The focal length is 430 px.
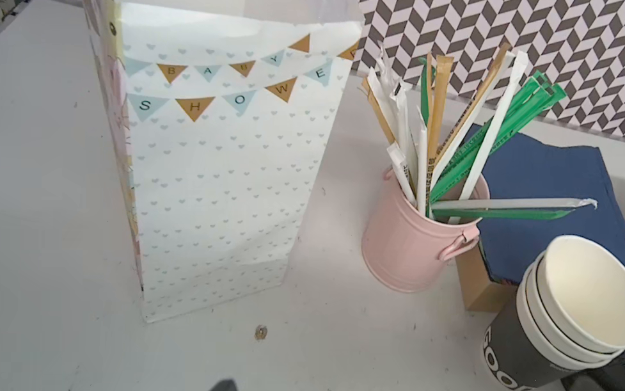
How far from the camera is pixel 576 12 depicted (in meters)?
0.554

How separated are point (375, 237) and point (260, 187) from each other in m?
0.160

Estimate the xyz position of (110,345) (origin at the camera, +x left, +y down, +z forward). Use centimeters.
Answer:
(14.9, 10.5, 37.5)

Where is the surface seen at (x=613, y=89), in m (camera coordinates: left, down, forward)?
(-0.517, -0.168, 0.646)

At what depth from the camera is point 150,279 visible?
33.7cm

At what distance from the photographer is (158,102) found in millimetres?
218

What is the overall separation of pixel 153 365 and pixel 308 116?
231 millimetres

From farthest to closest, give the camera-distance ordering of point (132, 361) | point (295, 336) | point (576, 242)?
point (295, 336)
point (132, 361)
point (576, 242)

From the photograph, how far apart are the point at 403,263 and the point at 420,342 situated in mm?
73

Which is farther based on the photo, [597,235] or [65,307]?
[597,235]

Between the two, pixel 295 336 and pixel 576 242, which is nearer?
pixel 576 242

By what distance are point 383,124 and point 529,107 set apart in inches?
6.12

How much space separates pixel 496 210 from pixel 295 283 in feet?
0.654

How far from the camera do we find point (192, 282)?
1.180 ft

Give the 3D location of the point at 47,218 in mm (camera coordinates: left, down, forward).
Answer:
(224, 16, 425)

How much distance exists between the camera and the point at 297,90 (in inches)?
9.50

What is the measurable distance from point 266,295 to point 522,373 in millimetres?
233

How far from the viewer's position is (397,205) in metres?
0.369

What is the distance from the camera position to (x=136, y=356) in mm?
373

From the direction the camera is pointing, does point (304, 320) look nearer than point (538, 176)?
Yes

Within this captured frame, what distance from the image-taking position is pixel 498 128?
0.359 m

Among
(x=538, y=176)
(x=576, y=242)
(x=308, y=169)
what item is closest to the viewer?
(x=308, y=169)

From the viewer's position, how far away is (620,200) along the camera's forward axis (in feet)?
1.972
